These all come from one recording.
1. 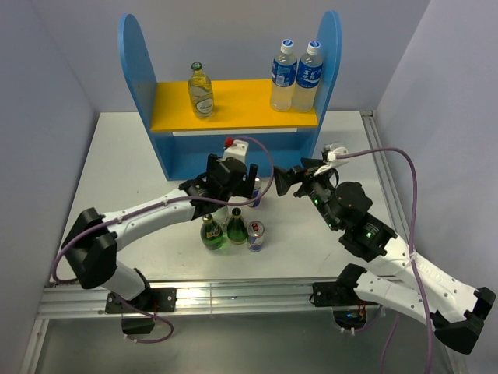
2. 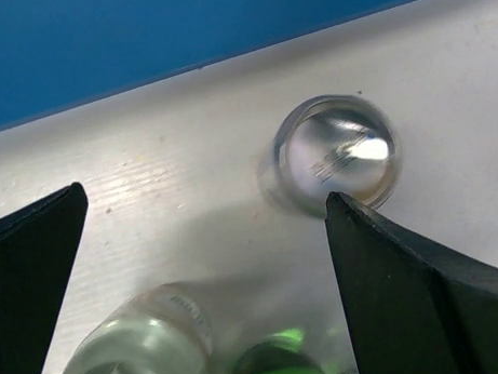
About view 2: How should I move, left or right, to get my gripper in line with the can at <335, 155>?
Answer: right
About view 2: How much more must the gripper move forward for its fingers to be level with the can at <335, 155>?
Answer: ~1.6 cm
